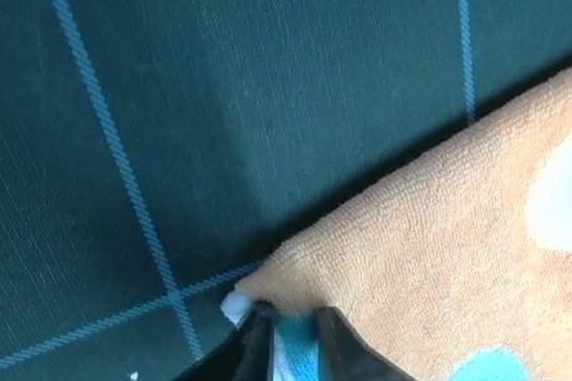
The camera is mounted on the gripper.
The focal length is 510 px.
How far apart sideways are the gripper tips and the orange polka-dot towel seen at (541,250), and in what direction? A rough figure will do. Something like 9 cm to the right.
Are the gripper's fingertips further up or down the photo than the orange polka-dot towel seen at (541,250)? The gripper's fingertips are further down in the photo.
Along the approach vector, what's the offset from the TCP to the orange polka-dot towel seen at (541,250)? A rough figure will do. The orange polka-dot towel seen at (541,250): 3 cm.
